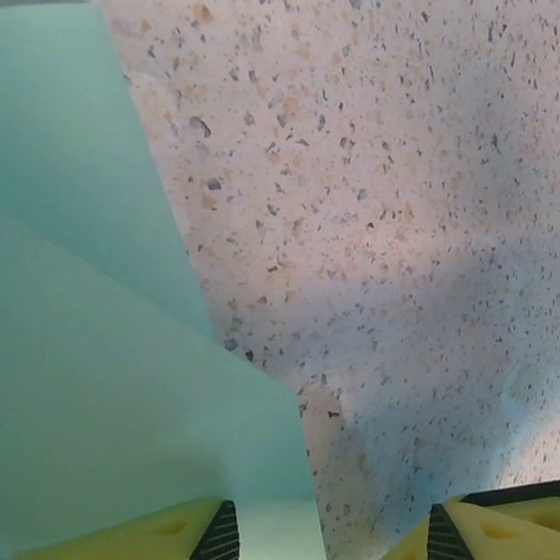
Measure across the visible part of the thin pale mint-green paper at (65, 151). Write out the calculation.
Real size ~ 3.1 cm
Endpoints: (23, 222), (118, 64)
Size in the image = sqrt((118 - 23)**2 + (222 - 64)**2) = 184 px
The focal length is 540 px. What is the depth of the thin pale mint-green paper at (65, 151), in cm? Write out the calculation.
Depth = focal length * real size / size in the image = 540 * 3.1 / 184 = 9.1 cm
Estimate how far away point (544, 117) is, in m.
0.197
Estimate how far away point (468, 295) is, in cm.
17.5
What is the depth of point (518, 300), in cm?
20.2
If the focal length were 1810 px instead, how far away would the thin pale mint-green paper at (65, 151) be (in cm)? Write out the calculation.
Depth = focal length * real size / size in the image = 1810 * 3.1 / 184 = 30.5 cm
